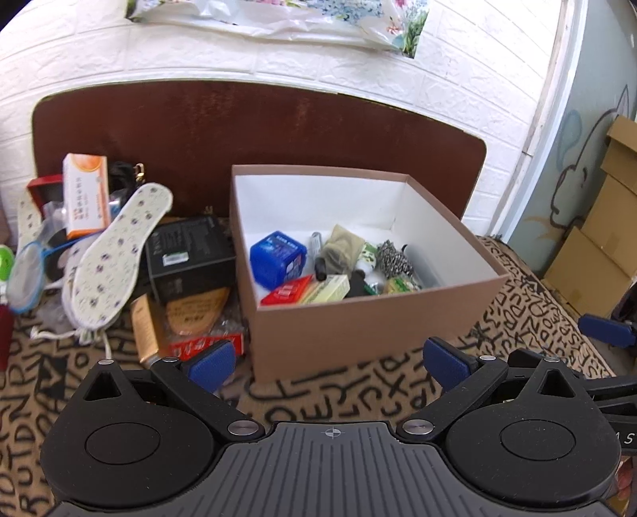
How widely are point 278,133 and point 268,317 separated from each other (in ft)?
1.04

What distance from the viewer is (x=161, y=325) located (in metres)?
0.28

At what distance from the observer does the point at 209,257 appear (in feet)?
1.03

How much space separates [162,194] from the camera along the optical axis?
0.35 m

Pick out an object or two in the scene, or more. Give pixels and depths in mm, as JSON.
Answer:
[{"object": "red pack", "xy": [287, 291], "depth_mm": 345}, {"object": "orange-and-white packet", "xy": [86, 195], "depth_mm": 279}, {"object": "steel scourer", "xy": [393, 259], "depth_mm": 433}, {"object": "black carton", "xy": [190, 254], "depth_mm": 311}, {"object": "blue box", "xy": [278, 259], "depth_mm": 353}, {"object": "spotted insole", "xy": [118, 254], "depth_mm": 283}]

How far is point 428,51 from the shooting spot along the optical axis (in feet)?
1.36

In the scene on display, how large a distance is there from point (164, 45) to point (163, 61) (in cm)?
2.5

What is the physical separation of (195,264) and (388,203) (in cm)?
35.1

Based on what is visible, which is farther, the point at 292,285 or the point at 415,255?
the point at 415,255

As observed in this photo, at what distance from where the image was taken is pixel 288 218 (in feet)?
1.55

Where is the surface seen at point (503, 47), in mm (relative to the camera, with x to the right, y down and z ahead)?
(385, -497, 433)

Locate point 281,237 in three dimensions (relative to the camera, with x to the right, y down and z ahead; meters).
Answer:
(-0.064, -0.043, 0.384)

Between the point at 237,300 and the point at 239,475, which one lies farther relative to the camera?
the point at 237,300

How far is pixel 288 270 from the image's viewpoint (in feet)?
1.19

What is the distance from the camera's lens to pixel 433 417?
0.06m

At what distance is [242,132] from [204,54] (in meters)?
0.14

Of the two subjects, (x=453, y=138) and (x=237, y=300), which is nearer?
(x=237, y=300)

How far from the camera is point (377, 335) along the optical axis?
11.30 inches
